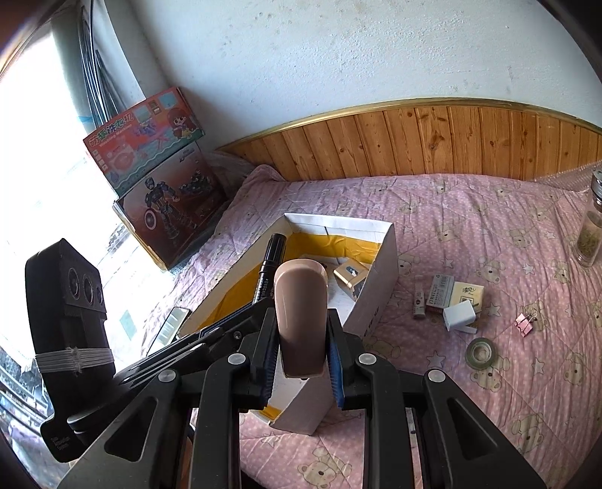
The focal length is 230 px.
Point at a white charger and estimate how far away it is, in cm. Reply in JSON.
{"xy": [459, 318], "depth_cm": 24.8}
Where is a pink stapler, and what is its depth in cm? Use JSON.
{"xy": [301, 301], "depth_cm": 9.7}
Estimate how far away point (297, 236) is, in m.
0.478
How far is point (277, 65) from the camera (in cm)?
54.0
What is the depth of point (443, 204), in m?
0.475
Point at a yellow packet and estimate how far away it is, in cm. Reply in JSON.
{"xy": [468, 295], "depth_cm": 27.7}
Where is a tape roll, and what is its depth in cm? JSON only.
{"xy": [482, 354], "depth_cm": 22.9}
